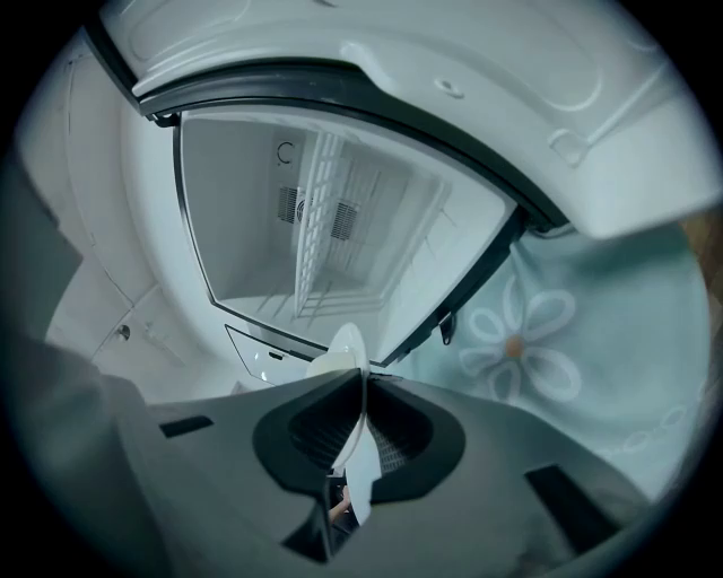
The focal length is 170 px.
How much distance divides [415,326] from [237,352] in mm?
1791

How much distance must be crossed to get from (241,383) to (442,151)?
337.2 cm

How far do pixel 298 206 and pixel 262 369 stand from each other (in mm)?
1799

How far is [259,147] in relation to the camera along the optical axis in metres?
0.245

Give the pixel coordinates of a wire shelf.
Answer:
(323, 220)

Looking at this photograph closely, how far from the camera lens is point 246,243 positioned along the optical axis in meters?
0.355

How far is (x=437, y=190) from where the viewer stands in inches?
11.65

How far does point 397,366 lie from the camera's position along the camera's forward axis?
1.228 feet

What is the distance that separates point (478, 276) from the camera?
188mm

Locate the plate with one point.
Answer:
(341,347)

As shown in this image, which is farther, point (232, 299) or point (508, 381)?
point (232, 299)

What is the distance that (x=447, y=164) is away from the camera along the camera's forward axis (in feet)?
0.397

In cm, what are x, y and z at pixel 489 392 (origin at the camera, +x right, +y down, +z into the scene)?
(13.4, 10.9, 13.6)

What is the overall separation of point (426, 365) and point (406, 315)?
0.310 feet

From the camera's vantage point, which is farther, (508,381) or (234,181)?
(234,181)

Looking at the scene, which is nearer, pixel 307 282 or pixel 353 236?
pixel 307 282

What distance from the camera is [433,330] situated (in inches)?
11.06

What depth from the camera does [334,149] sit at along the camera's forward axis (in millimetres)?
192

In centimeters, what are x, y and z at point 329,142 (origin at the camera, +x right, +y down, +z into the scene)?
(-3.8, -17.2, 16.4)
